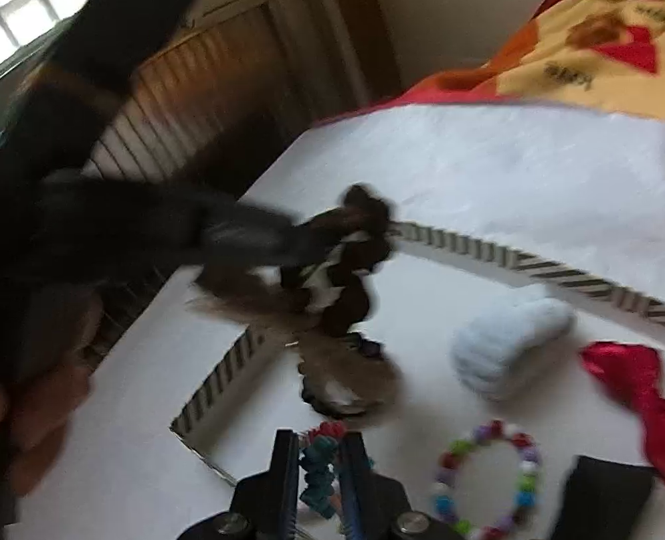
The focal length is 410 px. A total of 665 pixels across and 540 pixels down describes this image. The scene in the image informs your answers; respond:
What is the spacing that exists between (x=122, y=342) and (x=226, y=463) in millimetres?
192

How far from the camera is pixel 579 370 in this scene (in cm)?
22.6

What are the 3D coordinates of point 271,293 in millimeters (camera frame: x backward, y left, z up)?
(-196, 29, -11)

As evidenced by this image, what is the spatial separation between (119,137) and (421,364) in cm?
41.8

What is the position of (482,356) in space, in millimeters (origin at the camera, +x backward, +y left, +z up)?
(-219, -86, -47)

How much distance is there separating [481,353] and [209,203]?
183 mm

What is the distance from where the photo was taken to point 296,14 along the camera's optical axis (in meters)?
0.584

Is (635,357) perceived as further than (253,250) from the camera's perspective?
Yes

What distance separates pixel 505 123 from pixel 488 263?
6.66 inches

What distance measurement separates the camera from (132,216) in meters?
0.080

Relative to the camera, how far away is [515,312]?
23.0 cm

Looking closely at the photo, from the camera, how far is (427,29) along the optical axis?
66.2 centimetres

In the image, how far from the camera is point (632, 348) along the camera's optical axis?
0.680 feet

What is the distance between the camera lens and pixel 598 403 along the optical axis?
0.679ft

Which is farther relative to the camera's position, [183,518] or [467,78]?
[467,78]

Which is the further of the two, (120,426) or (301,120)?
(301,120)

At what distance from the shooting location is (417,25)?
66.8 centimetres
